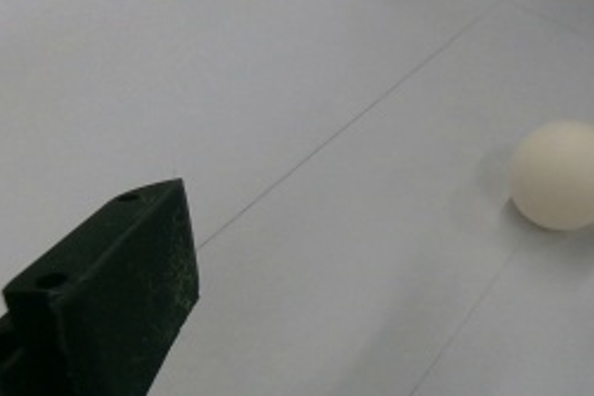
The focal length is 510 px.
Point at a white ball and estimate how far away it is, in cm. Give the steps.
Position in the image: (566, 162)
Edges: (566, 122), (566, 228)
Apparent span = 228 - 122 = 106 px
Actual span ≈ 3.8 cm
Distance = focal length * actual span / apparent span = 510 * 3.8 / 106 = 18.3 cm
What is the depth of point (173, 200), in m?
0.090
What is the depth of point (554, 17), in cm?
29.6
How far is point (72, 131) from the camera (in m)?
0.215
